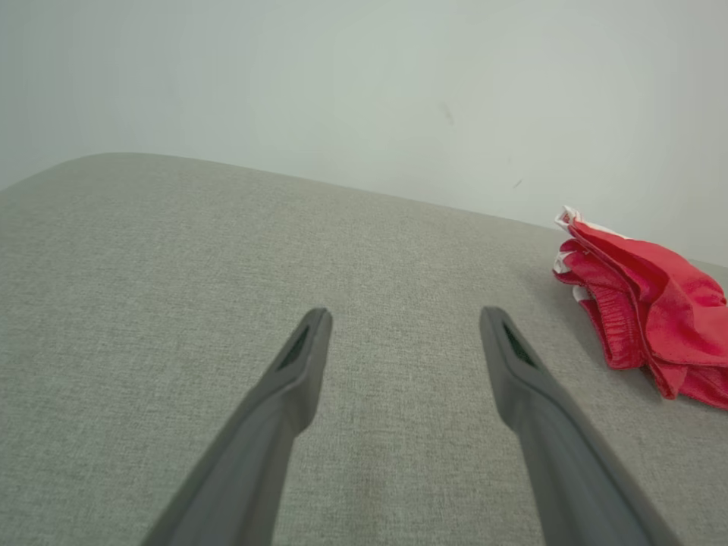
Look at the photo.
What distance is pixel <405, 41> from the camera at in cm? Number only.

50.6

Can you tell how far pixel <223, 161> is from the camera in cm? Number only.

61.1

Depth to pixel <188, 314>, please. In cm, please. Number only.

22.0

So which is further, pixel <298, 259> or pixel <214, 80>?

pixel <214, 80>

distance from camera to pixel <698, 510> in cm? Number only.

17.4

